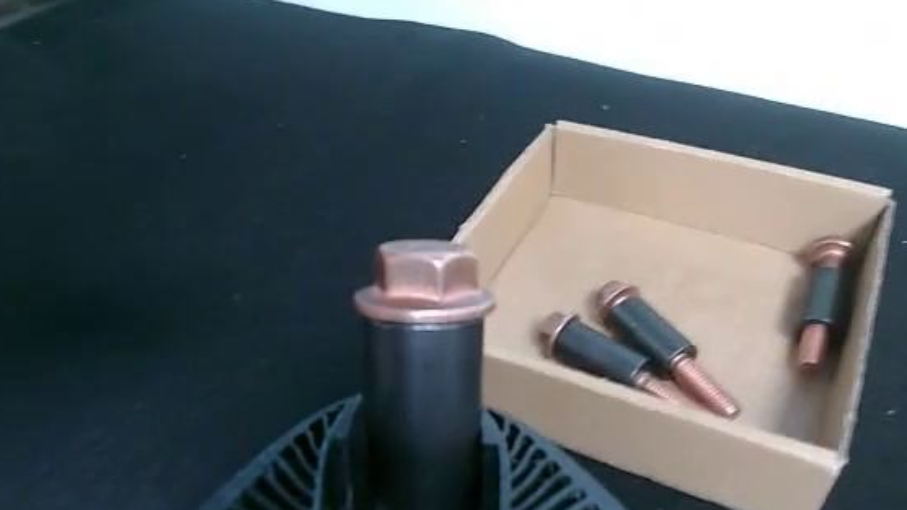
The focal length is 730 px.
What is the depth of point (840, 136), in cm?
42.9
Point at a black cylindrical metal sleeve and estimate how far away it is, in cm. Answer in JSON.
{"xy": [423, 403], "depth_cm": 11.9}
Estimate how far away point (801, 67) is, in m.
0.440
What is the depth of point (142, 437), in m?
0.291
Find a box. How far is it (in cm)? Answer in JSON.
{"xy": [699, 225], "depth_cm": 36.0}
